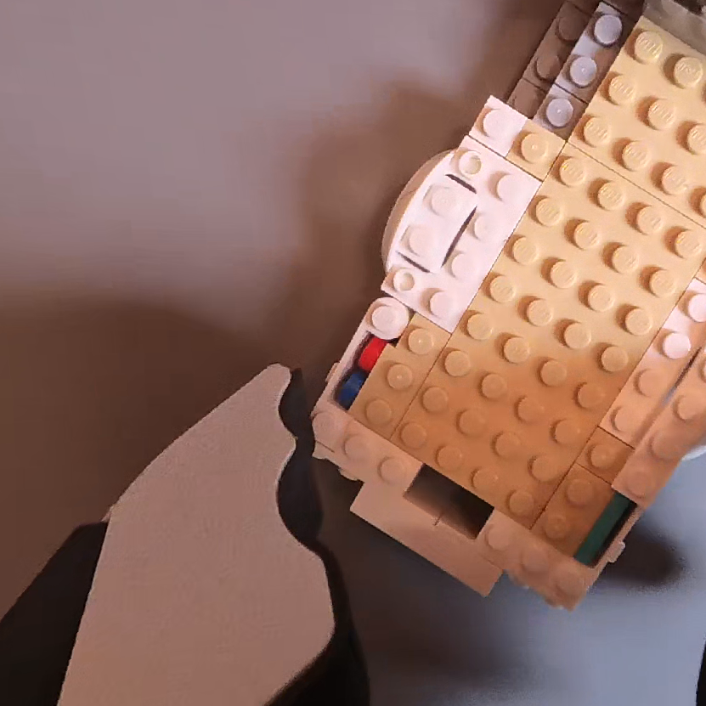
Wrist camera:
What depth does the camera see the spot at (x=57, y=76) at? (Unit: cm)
In this image, the depth of the spot at (x=57, y=76) is roughly 17.5 cm.
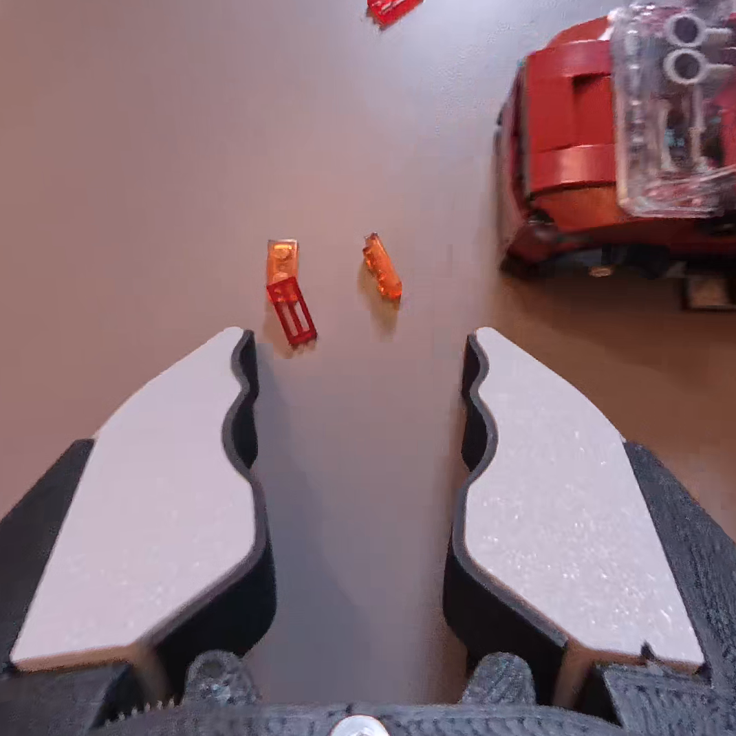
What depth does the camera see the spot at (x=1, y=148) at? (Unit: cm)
In this image, the depth of the spot at (x=1, y=148) is roughly 15.8 cm.
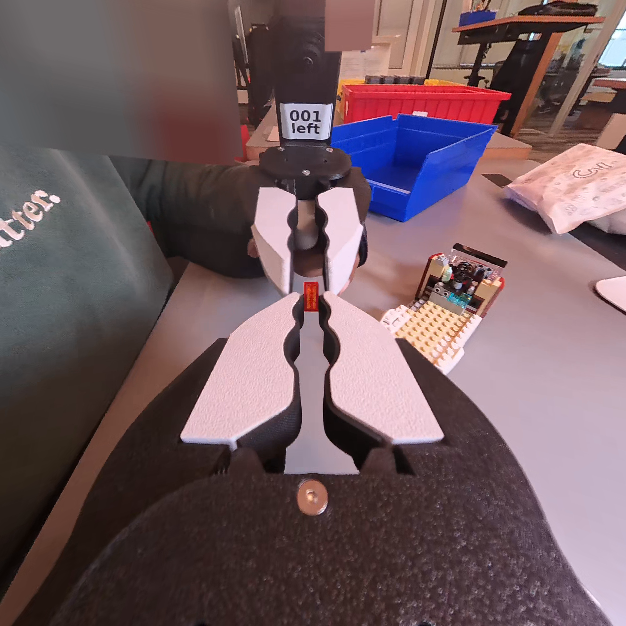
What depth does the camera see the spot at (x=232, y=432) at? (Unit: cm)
In this image, the depth of the spot at (x=232, y=432) is roughly 6.5 cm.
